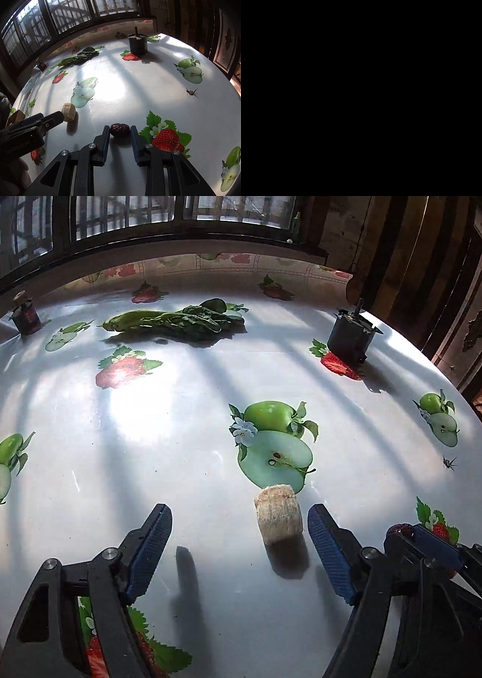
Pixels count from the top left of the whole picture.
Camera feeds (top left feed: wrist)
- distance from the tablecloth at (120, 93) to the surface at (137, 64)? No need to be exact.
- The distance is about 11 centimetres.
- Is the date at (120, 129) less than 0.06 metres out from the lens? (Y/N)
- N
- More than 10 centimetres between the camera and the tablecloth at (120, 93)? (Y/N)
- Y
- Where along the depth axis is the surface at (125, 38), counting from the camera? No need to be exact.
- That's 38 centimetres.
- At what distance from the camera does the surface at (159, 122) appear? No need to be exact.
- 13 centimetres or so.
